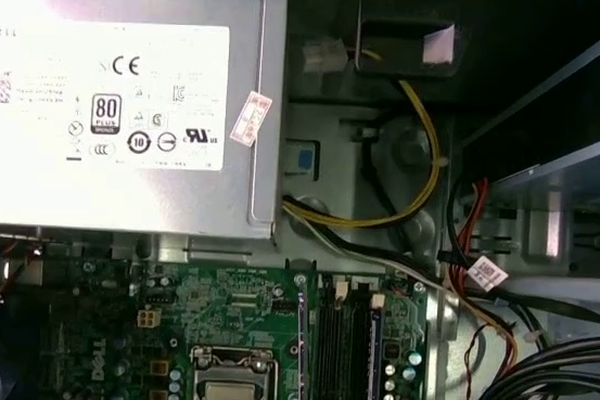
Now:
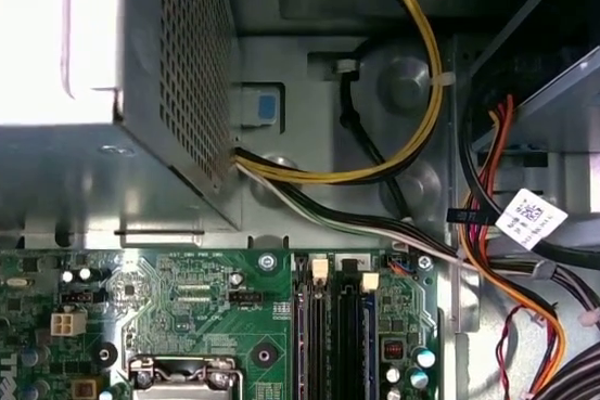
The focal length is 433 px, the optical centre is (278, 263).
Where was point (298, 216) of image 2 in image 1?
[326, 246]
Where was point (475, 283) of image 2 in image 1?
[456, 304]
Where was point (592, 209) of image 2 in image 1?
[548, 252]
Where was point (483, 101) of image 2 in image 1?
[468, 176]
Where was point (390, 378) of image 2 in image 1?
[387, 372]
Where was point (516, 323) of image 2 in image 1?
[485, 335]
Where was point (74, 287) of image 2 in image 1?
[152, 290]
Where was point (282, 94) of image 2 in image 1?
[317, 150]
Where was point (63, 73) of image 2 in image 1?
[247, 214]
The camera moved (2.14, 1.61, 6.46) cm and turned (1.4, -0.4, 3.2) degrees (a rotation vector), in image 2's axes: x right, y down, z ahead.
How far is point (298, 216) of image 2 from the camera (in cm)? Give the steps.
Same point in image 1: (326, 246)
Lens distortion: small
Without the rotation = (326, 246) rotated by (-1.4, 0.4, -3.2) degrees = (328, 254)
Parallax in y = 254 - 216 = 38 px
Pixels from centre = 254 - 263 = -9 px
Depth = (focal length · move down - pixels from centre · move ahead) / parallax = (433 · 1.61 - (-9) · 6.46) / 38 = (697.13 - (-58.14)) / 38 = 755.27 / 38 = 19.9 cm
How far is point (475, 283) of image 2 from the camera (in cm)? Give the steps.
Same point in image 1: (456, 304)
Lens distortion: small
Without the rotation = (456, 304) rotated by (-1.4, 0.4, -3.2) degrees = (462, 305)
Parallax in y = 305 - 283 = 22 px
Pixels from centre = 305 - 263 = 42 px
Depth = (focal length · move down - pixels from centre · move ahead) / parallax = (433 · 1.61 - 42 · 6.46) / 22 = (697.13 - 271.32) / 22 = 425.81 / 22 = 19.4 cm
